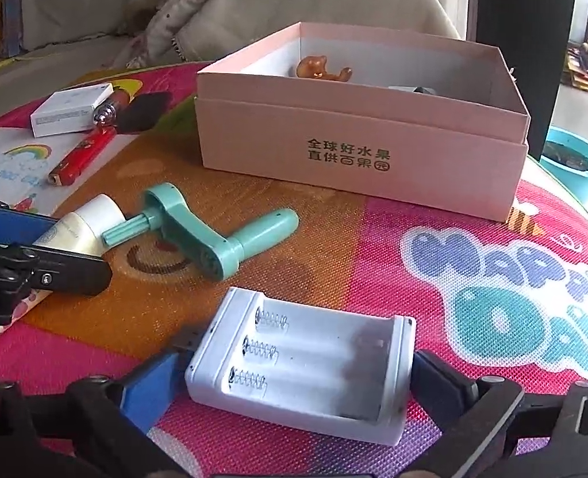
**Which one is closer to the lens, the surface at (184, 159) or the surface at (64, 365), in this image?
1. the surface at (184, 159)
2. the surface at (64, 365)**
2.

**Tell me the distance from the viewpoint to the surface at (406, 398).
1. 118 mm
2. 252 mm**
1.

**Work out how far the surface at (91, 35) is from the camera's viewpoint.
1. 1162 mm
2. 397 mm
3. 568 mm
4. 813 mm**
1.

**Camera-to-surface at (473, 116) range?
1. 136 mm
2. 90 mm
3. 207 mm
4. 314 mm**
3.

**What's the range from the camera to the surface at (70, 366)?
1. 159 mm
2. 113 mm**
1.

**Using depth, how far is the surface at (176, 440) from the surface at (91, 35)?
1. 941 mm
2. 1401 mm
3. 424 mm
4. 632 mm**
2.

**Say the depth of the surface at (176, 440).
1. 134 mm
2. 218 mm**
1.

